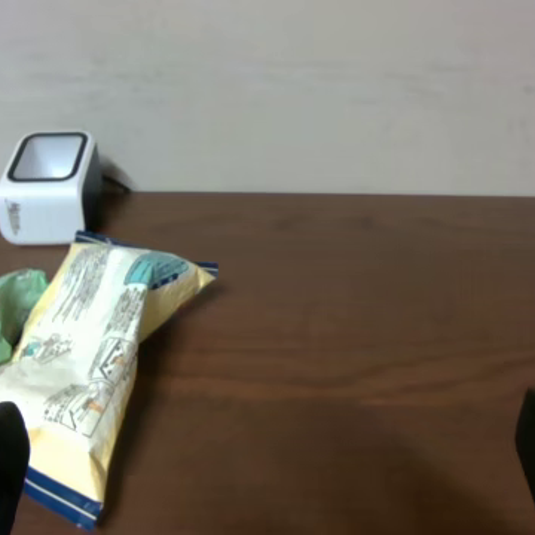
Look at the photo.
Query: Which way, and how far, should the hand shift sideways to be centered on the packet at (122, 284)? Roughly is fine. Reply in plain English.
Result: Laterally, the packet at (122, 284) lies away from the gripper tips by 10 centimeters to the left.
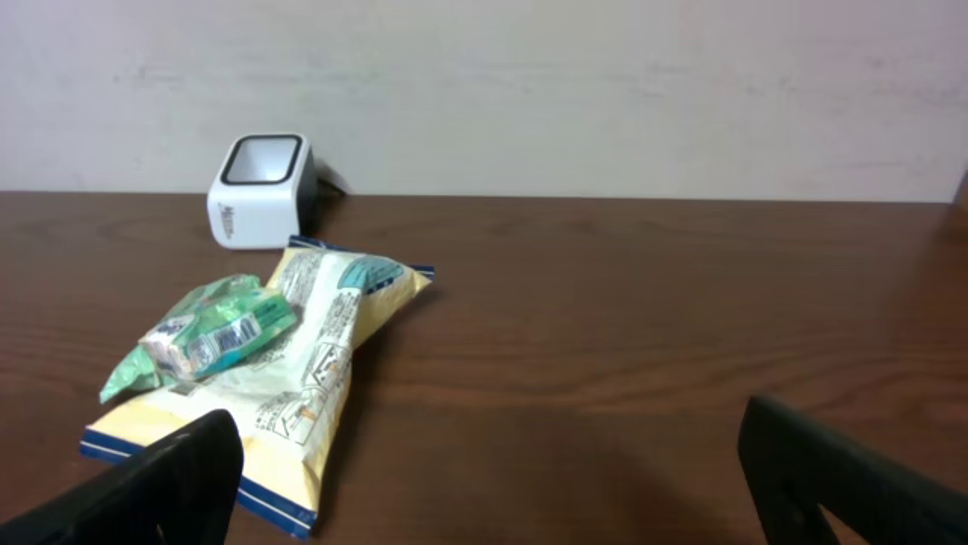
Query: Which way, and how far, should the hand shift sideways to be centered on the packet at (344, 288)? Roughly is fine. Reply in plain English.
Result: Laterally, the packet at (344, 288) lies away from the gripper tips by 9 centimeters to the left.
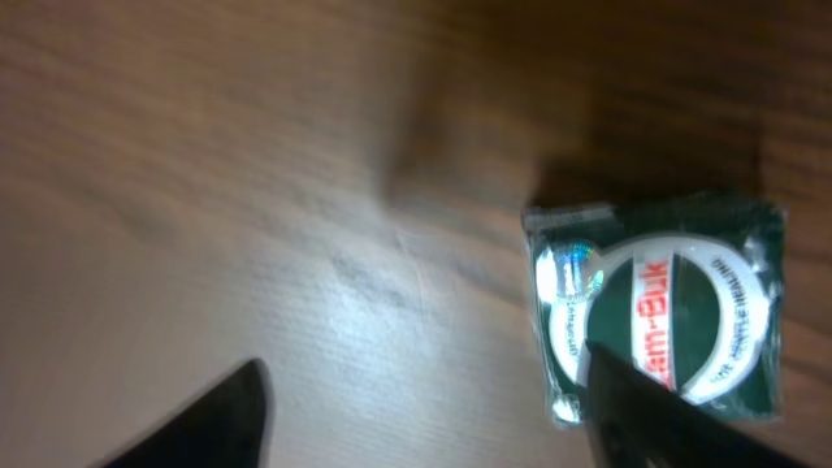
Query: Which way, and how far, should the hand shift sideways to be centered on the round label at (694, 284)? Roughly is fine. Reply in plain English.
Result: Laterally, the round label at (694, 284) lies away from the gripper tips by 7 centimeters to the right.
